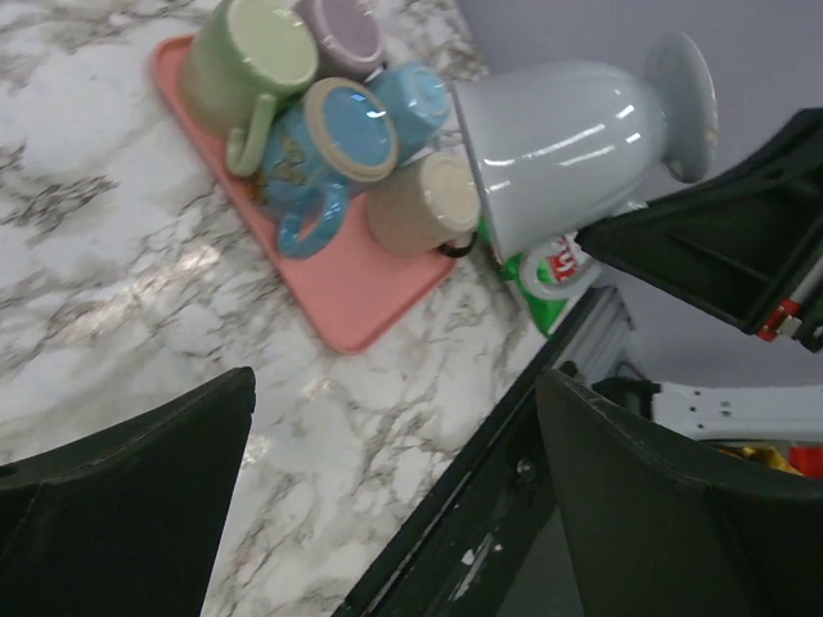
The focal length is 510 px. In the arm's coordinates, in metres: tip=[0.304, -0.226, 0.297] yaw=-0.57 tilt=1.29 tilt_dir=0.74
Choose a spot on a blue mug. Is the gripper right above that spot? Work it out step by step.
Blue mug: pixel (328, 148)
Going straight down, the gripper lands at: (140, 434)
Error right in the picture ~ 0.062 m
Error up in the picture ~ 0.196 m
Picture right, in the arm's axes = (cos(yaw), sin(yaw)) = (cos(-0.57), sin(-0.57)) = (0.842, -0.540)
Picture up, in the arm's axes = (-sin(yaw), cos(yaw)) = (0.540, 0.842)
Move = error right * picture right + error up * picture up = 0.062 * (0.842, -0.540) + 0.196 * (0.540, 0.842) = (0.158, 0.132) m
Target = tip + move = (0.304, -0.226) + (0.158, 0.132) = (0.462, -0.094) m
Distance to move = sqrt(0.158**2 + 0.132**2) = 0.206 m
Lined up (within 0.02 m)? 0.206 >= 0.02, so no
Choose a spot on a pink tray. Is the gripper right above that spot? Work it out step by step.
Pink tray: pixel (337, 287)
Going straight down, the gripper lands at: (140, 434)
Error right in the picture ~ 0.149 m
Error up in the picture ~ 0.144 m
Picture right, in the arm's axes = (cos(yaw), sin(yaw)) = (cos(-0.57), sin(-0.57)) = (0.842, -0.540)
Picture up, in the arm's axes = (-sin(yaw), cos(yaw)) = (0.540, 0.842)
Move = error right * picture right + error up * picture up = 0.149 * (0.842, -0.540) + 0.144 * (0.540, 0.842) = (0.203, 0.041) m
Target = tip + move = (0.304, -0.226) + (0.203, 0.041) = (0.507, -0.185) m
Distance to move = sqrt(0.203**2 + 0.041**2) = 0.207 m
Lined up (within 0.02 m)? 0.207 >= 0.02, so no
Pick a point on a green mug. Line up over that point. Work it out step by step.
Green mug: pixel (246, 63)
Going straight down, the gripper lands at: (140, 434)
Error right in the picture ~ 0.005 m
Error up in the picture ~ 0.252 m
Picture right, in the arm's axes = (cos(yaw), sin(yaw)) = (cos(-0.57), sin(-0.57)) = (0.842, -0.540)
Picture up, in the arm's axes = (-sin(yaw), cos(yaw)) = (0.540, 0.842)
Move = error right * picture right + error up * picture up = 0.005 * (0.842, -0.540) + 0.252 * (0.540, 0.842) = (0.140, 0.209) m
Target = tip + move = (0.304, -0.226) + (0.140, 0.209) = (0.444, -0.017) m
Distance to move = sqrt(0.140**2 + 0.209**2) = 0.252 m
Lined up to begin with (within 0.02 m)? 0.252 >= 0.02, so no
